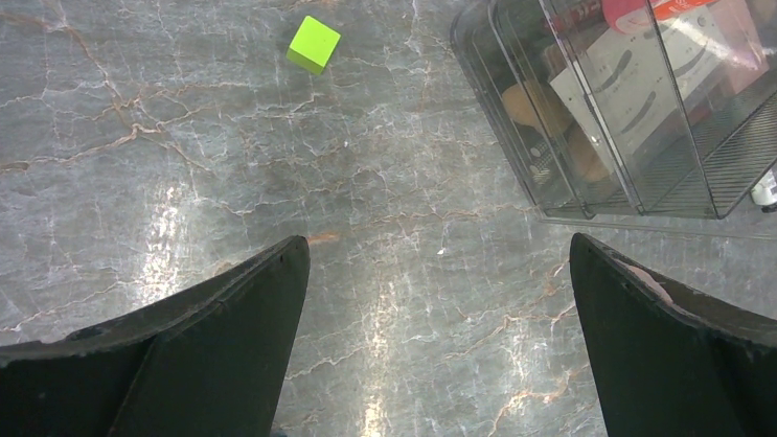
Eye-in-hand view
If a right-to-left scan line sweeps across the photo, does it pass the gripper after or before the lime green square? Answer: Before
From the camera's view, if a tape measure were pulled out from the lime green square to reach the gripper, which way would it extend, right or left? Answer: Right
